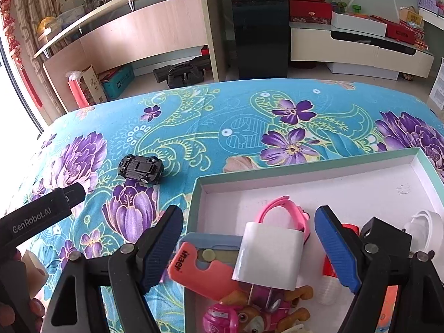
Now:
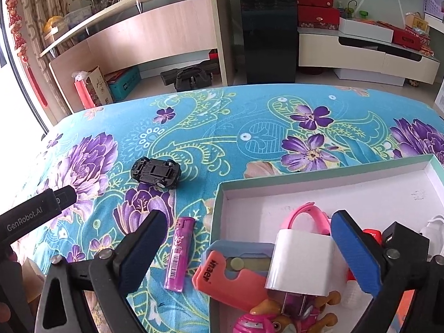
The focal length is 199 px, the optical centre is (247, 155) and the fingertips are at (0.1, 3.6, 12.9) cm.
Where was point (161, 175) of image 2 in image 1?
[144, 171]
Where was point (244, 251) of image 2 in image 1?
[216, 243]
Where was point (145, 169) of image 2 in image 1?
[130, 166]
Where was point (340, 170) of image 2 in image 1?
[319, 163]
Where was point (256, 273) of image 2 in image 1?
[227, 265]
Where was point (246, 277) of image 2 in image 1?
[216, 268]
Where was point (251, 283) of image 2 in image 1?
[221, 274]
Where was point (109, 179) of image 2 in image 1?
[98, 176]
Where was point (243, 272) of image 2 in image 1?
[214, 263]
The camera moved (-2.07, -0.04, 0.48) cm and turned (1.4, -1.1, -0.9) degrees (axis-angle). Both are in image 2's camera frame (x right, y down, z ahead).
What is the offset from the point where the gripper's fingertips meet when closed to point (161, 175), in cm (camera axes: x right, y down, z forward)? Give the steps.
Match in image 1: (144, 171)
Lens distortion: too large to triangulate
Estimated depth ≈ 21.4 cm
Right of the camera ≈ -10.0 cm
Down from the camera ≈ 2.3 cm
Offset = (right, down, depth) - fingertips = (-10.0, 2.3, 21.4) - (0.1, 3.6, 12.9) = (-10.1, -1.3, 8.5) cm
If I closed now, would that point be between the fingertips? no
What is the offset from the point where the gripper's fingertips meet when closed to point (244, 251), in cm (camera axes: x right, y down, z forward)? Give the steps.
Match in image 1: (216, 243)
Lens distortion: too large to triangulate
Estimated depth ≈ 13.9 cm
Right of the camera ≈ -0.2 cm
Down from the camera ≈ 7.3 cm
Offset = (right, down, depth) - fingertips = (-0.2, 7.3, 13.9) - (0.1, 3.6, 12.9) = (-0.3, 3.7, 1.0) cm
If I closed now, would that point be between the fingertips? no
